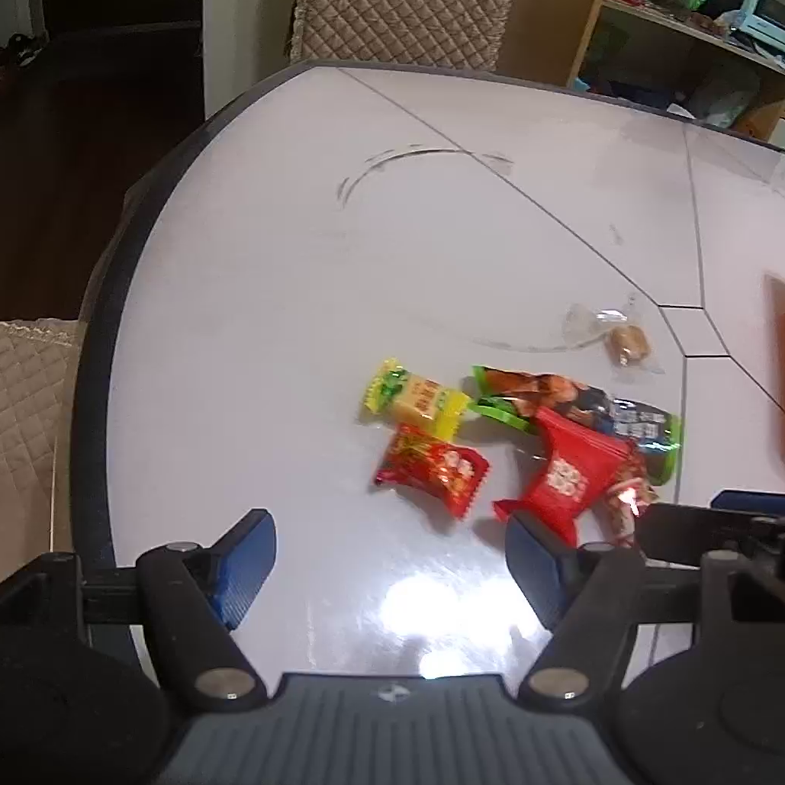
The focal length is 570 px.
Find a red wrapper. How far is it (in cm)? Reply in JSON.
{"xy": [422, 462], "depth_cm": 24.0}
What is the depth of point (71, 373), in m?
0.265
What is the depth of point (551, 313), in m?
0.338
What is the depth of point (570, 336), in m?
0.329
